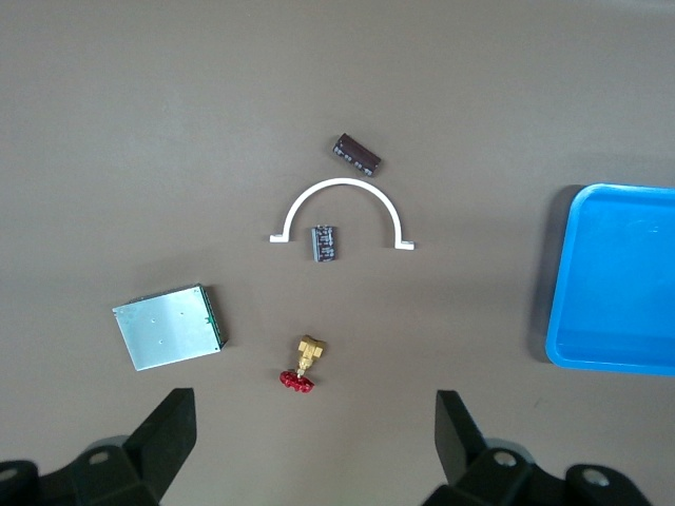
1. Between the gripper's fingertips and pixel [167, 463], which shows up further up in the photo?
The gripper's fingertips
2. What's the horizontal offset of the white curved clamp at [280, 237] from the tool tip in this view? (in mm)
Left 74 millimetres
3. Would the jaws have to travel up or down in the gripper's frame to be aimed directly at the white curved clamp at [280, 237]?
Up
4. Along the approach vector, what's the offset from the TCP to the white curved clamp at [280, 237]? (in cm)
Around 40.2 centimetres
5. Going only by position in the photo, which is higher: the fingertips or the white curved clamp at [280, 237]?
The white curved clamp at [280, 237]
